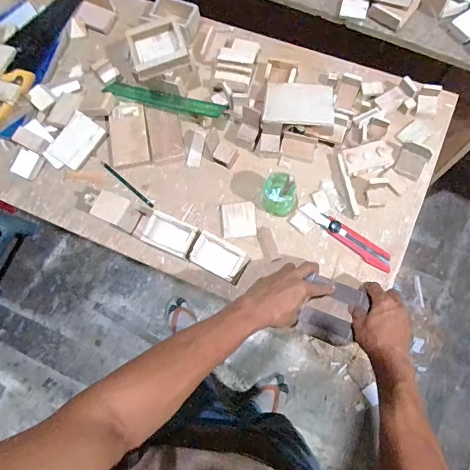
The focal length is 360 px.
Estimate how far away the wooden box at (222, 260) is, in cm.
62.6
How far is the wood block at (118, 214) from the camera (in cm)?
64.1
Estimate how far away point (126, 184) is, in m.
0.688
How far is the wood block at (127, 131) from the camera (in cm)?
70.2
